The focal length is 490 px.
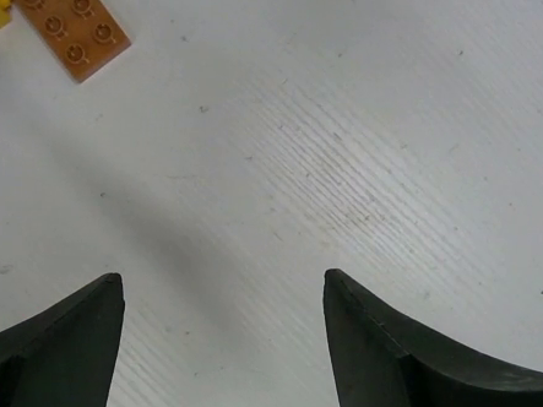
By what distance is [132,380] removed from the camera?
233 mm

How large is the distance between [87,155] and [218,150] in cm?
6.3

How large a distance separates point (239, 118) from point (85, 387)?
156 millimetres

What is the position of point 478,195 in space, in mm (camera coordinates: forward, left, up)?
(250, -104, 4)

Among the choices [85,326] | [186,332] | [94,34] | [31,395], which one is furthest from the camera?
[186,332]

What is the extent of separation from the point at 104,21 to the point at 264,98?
0.268ft

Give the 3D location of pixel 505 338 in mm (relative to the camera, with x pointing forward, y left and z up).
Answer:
(253, -120, -70)

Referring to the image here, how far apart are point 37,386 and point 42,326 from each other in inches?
0.61

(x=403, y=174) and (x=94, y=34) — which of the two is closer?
(x=94, y=34)

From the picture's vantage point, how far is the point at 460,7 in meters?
0.247

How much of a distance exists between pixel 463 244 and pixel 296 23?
138 millimetres

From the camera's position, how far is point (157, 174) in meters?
0.233

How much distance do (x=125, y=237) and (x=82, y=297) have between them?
0.388 ft

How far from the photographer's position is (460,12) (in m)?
0.247

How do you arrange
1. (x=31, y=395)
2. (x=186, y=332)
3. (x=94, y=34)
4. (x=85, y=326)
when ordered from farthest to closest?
1. (x=186, y=332)
2. (x=94, y=34)
3. (x=85, y=326)
4. (x=31, y=395)

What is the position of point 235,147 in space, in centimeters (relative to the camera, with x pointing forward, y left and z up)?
(23.6, 1.8, 2.7)

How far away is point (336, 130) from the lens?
0.241m

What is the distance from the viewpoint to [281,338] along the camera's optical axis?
24.1 cm

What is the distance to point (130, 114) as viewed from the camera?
0.757ft

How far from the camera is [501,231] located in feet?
0.825

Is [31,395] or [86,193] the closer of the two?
[31,395]

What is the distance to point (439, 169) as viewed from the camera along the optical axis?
0.247 m
